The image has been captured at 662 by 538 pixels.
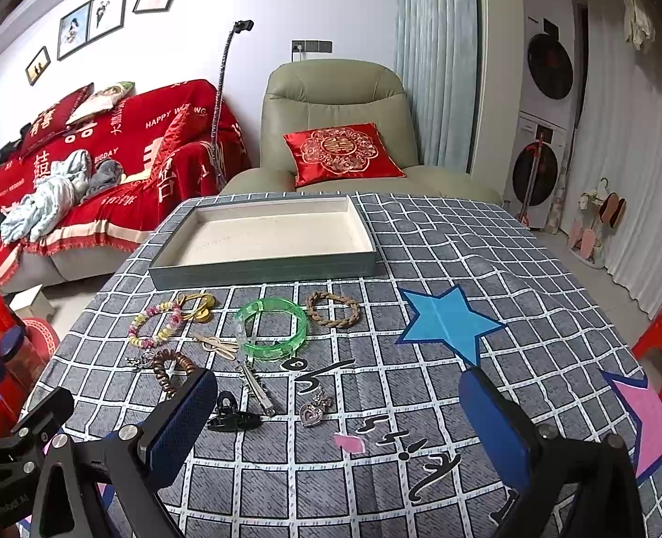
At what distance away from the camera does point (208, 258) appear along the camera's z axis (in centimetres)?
38.5

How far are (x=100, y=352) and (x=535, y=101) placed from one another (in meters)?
2.258

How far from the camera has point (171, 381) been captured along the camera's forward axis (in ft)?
0.712

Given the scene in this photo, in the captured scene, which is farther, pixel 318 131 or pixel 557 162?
pixel 557 162

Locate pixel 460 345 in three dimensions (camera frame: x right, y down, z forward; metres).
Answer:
(0.130, 0.075, 0.258)

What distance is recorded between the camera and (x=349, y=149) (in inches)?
41.78

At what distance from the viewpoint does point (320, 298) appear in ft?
1.045

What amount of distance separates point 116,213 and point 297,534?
1.256 m

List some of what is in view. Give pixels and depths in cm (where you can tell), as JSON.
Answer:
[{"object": "empty grey tray", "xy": [270, 267], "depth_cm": 32.8}, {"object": "brown bead bracelet", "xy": [172, 367]}, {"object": "braided brown bracelet", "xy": [332, 308]}, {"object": "silver clip", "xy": [258, 389], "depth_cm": 21.0}, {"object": "heart pendant", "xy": [314, 412], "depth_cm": 19.9}, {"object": "red stool", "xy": [660, 335]}]

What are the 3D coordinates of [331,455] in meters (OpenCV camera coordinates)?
(0.000, 0.131, 0.171)

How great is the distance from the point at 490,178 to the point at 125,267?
4.975 ft

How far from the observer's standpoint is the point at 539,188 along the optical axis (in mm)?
1615

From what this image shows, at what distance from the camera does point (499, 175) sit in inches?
49.39

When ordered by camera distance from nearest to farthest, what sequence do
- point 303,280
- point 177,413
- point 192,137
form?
point 177,413
point 303,280
point 192,137

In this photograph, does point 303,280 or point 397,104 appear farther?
point 397,104

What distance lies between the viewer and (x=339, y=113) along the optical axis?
125.1 cm

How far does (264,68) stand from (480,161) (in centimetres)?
137.8

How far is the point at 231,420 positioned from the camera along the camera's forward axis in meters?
0.185
